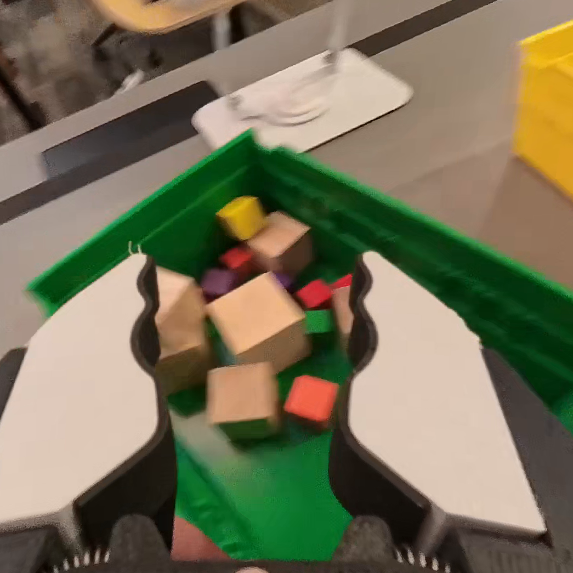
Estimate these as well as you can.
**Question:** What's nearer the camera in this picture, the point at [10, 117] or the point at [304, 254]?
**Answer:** the point at [304, 254]

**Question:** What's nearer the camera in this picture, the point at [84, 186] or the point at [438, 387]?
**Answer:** the point at [438, 387]

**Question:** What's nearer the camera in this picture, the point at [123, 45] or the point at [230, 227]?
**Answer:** the point at [230, 227]

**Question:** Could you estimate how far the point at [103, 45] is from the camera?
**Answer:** 2427 millimeters

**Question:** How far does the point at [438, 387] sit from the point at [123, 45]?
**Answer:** 2830 millimeters

